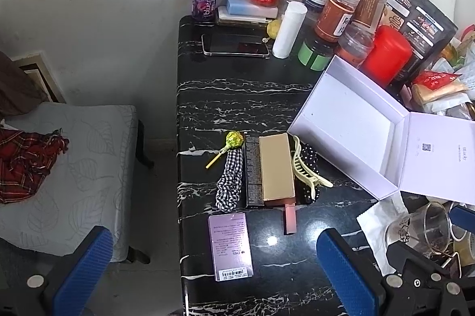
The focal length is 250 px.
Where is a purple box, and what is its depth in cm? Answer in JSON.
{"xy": [228, 230], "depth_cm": 32.1}
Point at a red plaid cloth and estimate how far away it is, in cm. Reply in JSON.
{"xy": [3, 166], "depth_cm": 50.5}
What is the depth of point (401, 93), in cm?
51.7
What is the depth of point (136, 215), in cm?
103.7
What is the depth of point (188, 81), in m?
0.447
